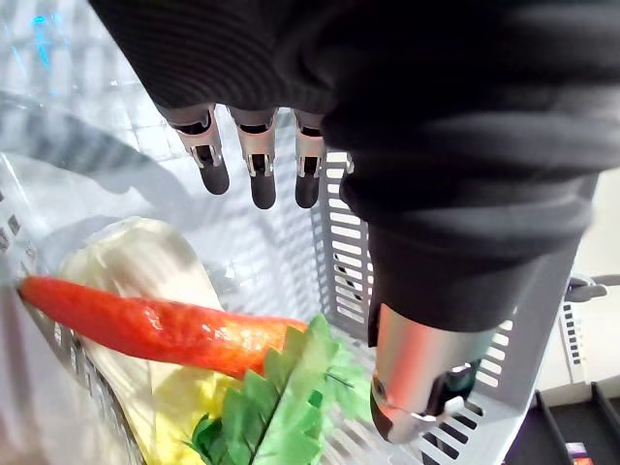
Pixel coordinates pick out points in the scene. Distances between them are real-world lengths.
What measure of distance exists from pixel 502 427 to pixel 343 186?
0.281m

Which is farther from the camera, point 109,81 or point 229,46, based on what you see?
point 109,81

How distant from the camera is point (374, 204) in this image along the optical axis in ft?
0.206

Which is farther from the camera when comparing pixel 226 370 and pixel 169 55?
pixel 226 370

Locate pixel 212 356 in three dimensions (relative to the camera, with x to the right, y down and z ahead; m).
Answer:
(-0.055, 0.060, 0.154)

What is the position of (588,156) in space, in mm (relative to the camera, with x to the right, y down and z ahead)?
(46, -15, 50)

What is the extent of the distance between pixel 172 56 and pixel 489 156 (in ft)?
0.236

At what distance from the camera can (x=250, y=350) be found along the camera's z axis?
163 millimetres

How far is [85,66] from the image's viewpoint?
18.0 cm

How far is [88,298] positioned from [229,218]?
0.142 m

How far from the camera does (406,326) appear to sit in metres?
0.083

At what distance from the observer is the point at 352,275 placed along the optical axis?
346mm

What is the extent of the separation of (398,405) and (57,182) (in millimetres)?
230

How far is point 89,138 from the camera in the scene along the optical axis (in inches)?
7.53

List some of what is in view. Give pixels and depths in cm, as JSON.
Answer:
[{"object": "pale yellowish vegetable", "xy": [146, 266], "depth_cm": 18.0}, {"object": "orange carrot", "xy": [166, 325], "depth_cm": 14.6}]

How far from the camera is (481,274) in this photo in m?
0.065

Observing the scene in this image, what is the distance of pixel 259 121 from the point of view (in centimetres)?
12.5
